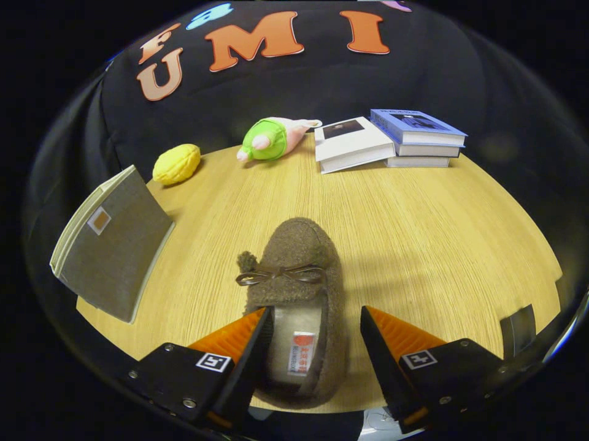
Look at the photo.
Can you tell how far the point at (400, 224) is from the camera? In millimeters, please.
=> It's roughly 272 millimeters from the lens.
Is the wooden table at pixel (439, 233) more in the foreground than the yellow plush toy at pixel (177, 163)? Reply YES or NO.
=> YES.
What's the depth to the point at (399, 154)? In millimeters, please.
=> It's about 357 millimeters away.
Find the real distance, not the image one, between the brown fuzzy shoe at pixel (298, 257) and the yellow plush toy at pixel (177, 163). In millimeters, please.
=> Estimated: 546 millimeters.
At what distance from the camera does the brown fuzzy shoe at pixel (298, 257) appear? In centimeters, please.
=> Maybe 17.1 centimeters.
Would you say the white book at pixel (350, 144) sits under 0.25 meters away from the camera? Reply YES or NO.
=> NO.
